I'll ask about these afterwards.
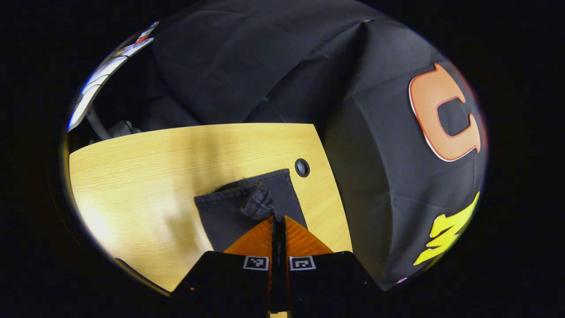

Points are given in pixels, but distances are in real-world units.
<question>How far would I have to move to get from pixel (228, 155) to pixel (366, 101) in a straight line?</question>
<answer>32.8 centimetres</answer>
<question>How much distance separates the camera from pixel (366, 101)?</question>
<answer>25.4 centimetres</answer>
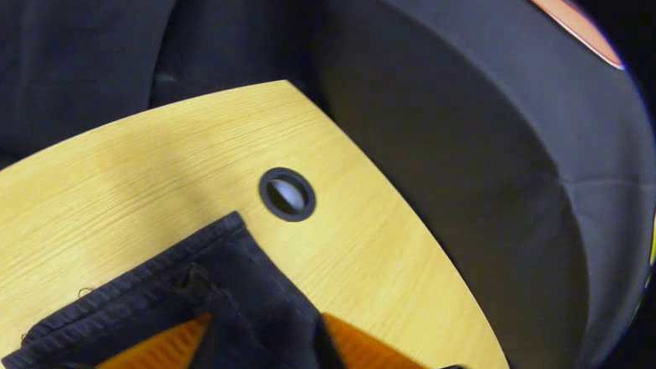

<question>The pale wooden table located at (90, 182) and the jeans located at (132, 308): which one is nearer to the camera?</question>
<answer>the jeans</answer>
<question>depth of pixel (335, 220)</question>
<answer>24.7 centimetres</answer>
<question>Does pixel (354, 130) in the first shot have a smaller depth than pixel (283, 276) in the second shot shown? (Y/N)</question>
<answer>N</answer>
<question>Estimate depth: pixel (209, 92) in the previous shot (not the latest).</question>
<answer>51.7 centimetres</answer>
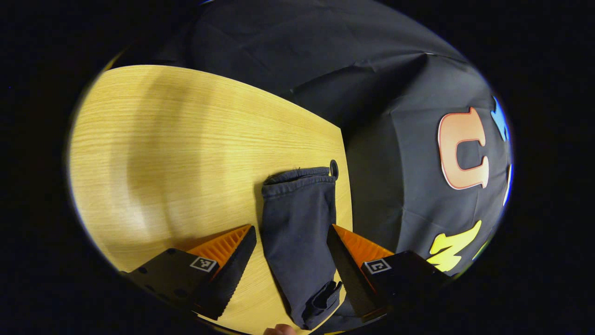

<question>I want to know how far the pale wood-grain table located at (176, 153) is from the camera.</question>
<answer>8.7 centimetres</answer>
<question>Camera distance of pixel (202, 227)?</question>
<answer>9.6 centimetres</answer>
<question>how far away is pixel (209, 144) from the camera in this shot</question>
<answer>11.2 centimetres</answer>
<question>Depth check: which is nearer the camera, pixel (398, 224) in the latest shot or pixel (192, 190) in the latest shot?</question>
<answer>pixel (192, 190) in the latest shot</answer>
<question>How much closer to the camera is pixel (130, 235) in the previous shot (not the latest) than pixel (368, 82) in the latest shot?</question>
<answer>21.6 centimetres</answer>
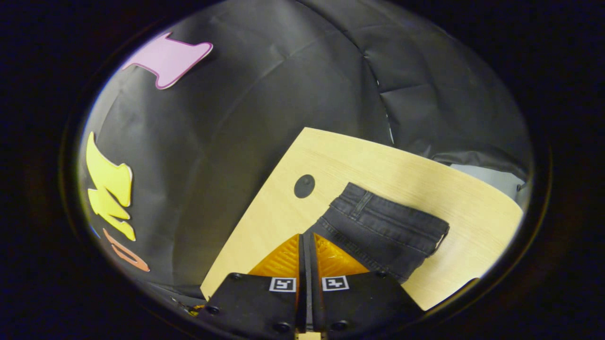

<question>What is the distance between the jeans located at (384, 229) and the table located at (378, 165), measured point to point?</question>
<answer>11.2 centimetres</answer>
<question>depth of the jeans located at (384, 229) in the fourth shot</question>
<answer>15.1 centimetres</answer>
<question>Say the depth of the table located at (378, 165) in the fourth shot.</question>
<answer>21.7 centimetres</answer>
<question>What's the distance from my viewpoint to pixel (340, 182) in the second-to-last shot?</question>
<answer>37.4 centimetres</answer>
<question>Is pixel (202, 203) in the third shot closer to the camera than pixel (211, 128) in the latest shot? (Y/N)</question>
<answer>Y</answer>
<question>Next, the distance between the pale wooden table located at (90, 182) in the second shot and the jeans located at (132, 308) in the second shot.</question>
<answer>11.3 centimetres</answer>
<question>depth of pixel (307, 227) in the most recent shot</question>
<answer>25.3 centimetres</answer>
